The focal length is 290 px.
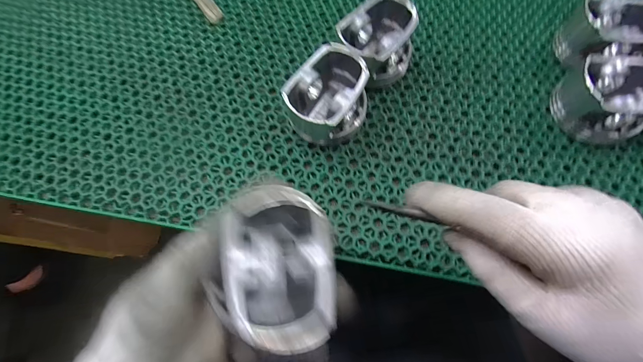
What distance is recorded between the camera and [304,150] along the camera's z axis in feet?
0.915

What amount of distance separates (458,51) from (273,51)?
0.202 m

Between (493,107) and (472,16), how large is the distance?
12.5cm

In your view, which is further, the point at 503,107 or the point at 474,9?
the point at 474,9

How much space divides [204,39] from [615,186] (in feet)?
1.417

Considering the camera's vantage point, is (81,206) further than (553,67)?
No

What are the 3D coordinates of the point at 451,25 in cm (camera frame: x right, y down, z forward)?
(14.7, -17.6, 33.0)

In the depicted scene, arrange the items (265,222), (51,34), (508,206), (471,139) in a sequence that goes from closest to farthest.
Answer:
(508,206), (265,222), (471,139), (51,34)

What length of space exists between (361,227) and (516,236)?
0.133 metres

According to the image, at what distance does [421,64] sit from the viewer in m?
0.312

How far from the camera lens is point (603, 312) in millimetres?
120

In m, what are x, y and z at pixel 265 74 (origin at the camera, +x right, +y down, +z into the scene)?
(-0.059, -0.113, 0.307)

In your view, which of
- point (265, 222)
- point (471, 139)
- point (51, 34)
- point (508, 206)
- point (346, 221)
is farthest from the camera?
point (51, 34)

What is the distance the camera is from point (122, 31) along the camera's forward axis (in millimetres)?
326

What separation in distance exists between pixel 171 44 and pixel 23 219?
0.600 m

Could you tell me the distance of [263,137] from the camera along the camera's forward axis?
28.4 centimetres

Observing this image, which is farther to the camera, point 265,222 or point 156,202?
point 156,202

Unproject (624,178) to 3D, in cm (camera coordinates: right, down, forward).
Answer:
(27.9, -0.3, 26.8)

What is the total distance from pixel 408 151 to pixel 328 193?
0.088 metres

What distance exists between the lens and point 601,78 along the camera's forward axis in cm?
26.9

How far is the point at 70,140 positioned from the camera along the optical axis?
28.0 centimetres

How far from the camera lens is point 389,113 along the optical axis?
292mm

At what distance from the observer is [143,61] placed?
31.1cm
